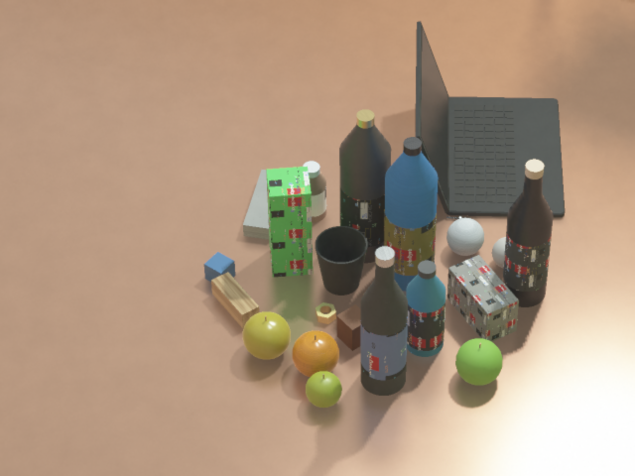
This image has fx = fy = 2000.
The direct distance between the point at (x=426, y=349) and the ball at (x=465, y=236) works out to twenty-four centimetres.
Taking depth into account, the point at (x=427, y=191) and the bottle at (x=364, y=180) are twelve centimetres apart.
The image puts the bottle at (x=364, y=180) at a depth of three hundred thirty-eight centimetres.
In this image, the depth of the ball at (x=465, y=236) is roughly three hundred forty-nine centimetres.
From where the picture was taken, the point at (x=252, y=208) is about three hundred fifty-eight centimetres away.
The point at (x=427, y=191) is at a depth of three hundred thirty-one centimetres.
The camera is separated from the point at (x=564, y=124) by three hundred seventy-seven centimetres.
